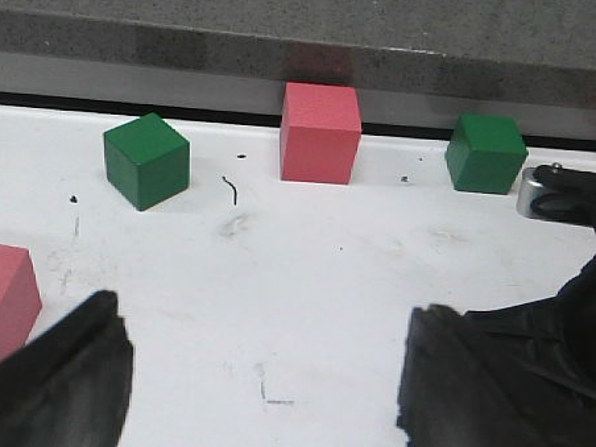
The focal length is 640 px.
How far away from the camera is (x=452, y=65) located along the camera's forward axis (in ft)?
1.81

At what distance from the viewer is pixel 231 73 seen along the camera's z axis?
55.5 centimetres

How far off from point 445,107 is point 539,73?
0.08 m

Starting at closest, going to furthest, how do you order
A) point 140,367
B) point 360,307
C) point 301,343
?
1. point 140,367
2. point 301,343
3. point 360,307

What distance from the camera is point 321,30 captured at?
545 millimetres

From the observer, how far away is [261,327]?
445 millimetres

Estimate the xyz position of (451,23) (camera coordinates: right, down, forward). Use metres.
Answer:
(0.139, -0.182, 0.585)

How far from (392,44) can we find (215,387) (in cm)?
31.6

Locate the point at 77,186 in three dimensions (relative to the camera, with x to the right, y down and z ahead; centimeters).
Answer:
(-17.6, -2.9, 51.1)

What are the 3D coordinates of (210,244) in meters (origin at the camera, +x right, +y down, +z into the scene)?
(-0.067, 0.016, 0.489)

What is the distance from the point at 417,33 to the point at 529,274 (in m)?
0.23

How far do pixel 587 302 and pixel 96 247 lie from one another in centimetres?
32.6

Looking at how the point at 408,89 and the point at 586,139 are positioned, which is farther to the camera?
the point at 586,139

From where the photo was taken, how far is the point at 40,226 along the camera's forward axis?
0.48 meters

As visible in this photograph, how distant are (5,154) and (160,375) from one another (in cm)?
24.4

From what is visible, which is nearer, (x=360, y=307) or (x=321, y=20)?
(x=360, y=307)

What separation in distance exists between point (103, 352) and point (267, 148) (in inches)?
19.13

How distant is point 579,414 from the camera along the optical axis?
80mm

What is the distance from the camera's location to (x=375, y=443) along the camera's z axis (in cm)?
40.0

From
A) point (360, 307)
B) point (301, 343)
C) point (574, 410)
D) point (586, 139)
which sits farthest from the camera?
point (586, 139)

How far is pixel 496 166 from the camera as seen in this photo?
55.1cm

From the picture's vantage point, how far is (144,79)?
22.07 inches

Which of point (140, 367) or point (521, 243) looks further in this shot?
point (521, 243)
